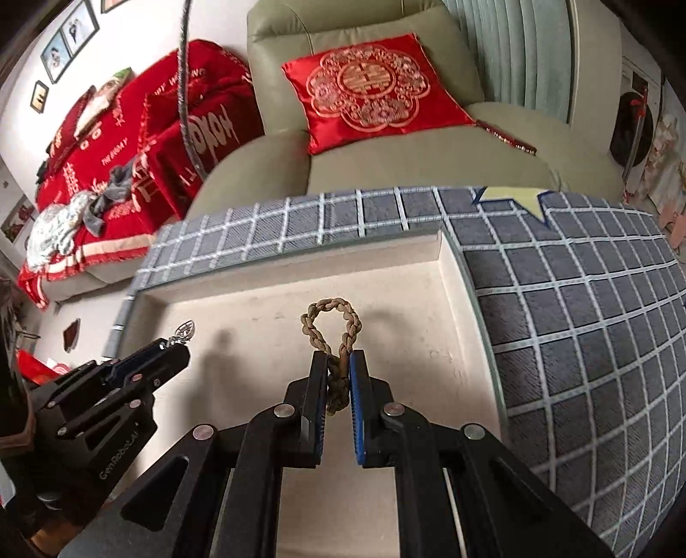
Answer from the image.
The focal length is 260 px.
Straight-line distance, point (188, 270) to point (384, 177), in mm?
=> 348 millimeters
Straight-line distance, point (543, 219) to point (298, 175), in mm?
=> 451 millimeters
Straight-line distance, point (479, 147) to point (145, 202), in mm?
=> 860 millimeters
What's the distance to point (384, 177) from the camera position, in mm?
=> 428 millimeters
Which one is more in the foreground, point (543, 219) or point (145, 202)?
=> point (543, 219)
